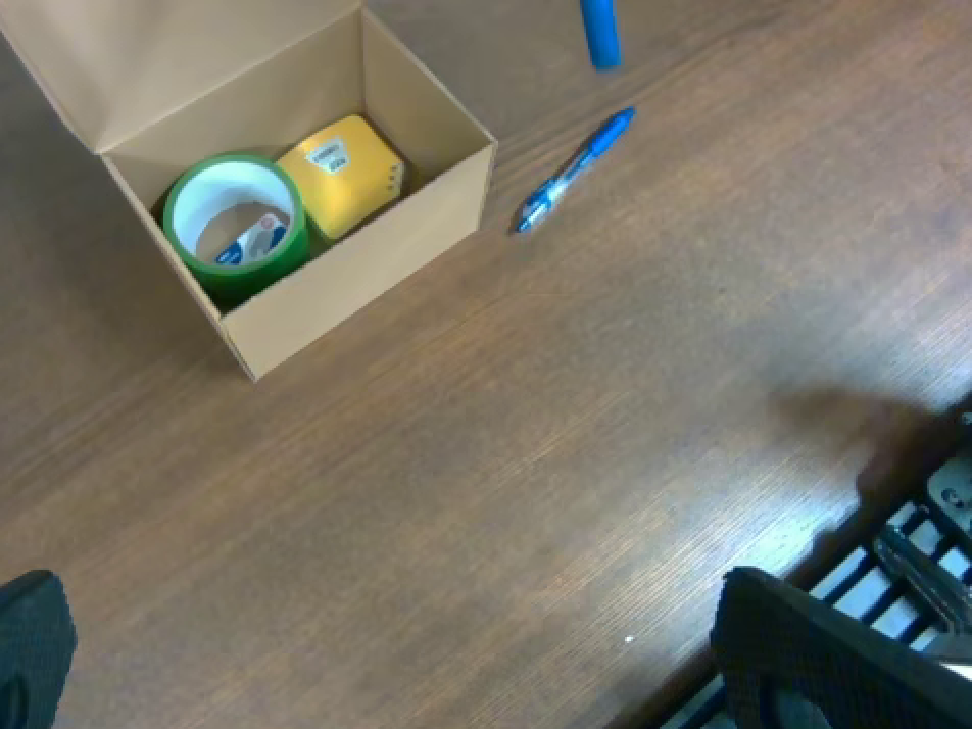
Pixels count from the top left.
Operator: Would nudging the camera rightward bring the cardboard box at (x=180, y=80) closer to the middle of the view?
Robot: no
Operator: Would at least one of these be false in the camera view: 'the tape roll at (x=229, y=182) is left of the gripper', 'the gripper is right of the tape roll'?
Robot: no
